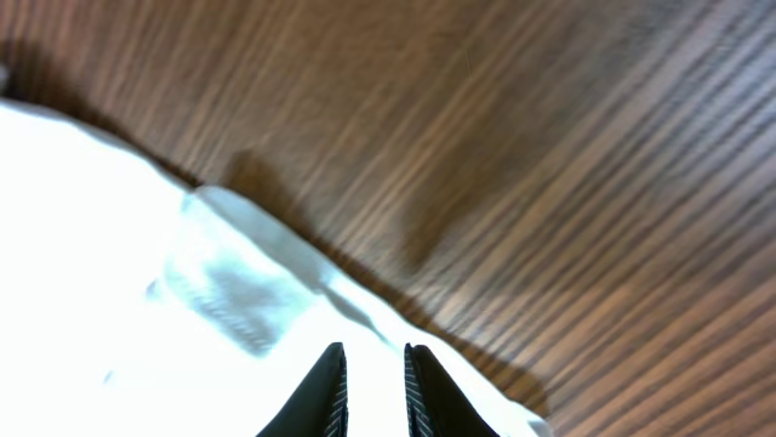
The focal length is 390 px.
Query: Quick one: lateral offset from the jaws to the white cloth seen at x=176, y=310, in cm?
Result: 6.4 left
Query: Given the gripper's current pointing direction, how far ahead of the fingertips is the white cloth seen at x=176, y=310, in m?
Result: 0.025
